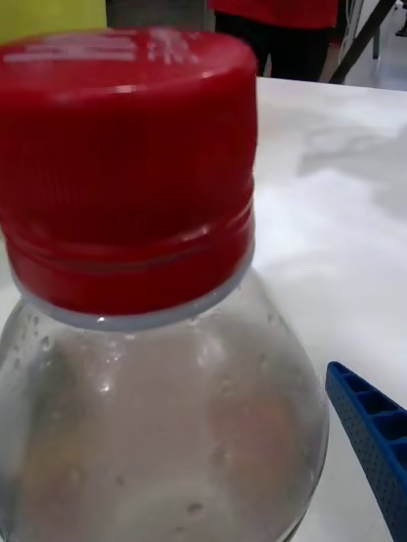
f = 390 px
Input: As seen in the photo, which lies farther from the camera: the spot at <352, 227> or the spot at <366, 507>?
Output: spot at <352, 227>
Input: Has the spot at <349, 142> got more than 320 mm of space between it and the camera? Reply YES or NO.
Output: YES.
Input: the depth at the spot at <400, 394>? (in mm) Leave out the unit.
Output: 244
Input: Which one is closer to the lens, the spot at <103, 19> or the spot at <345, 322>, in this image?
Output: spot at <345, 322>
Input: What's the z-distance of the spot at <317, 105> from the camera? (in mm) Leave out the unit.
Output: 665
